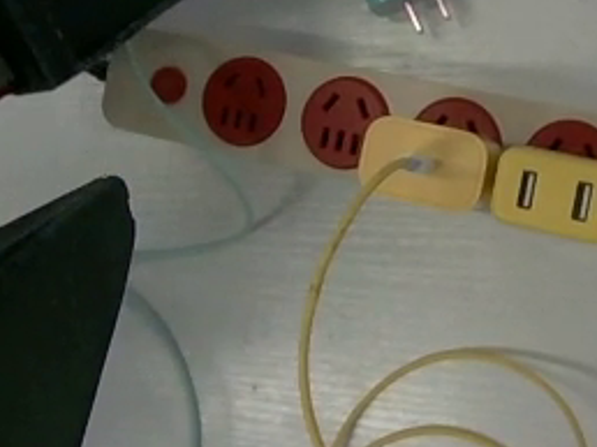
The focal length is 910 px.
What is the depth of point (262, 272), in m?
0.398
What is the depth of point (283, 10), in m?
0.406
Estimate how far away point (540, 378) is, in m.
0.364
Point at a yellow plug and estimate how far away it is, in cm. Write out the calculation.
Location: (556, 193)
Endpoints: (550, 232), (566, 155)
Apparent size = √((566 − 550)² + (232 − 155)²) = 79 px
Actual size ≈ 2.5 cm
Distance = focal length × actual size / apparent size = 910 × 2.5 / 79 = 28.8 cm
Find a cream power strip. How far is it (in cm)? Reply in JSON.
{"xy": [283, 107], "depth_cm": 37.1}
